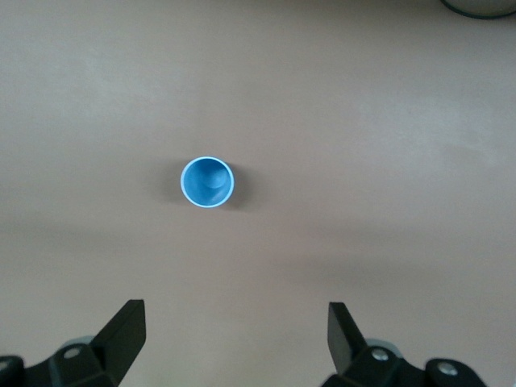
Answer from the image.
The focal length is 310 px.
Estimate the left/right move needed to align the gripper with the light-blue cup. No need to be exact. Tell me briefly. Roughly 8 cm to the left.
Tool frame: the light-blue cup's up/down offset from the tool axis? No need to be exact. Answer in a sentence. Nudge it 4 cm up.
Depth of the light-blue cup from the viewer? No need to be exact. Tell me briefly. Estimated at 57 cm.
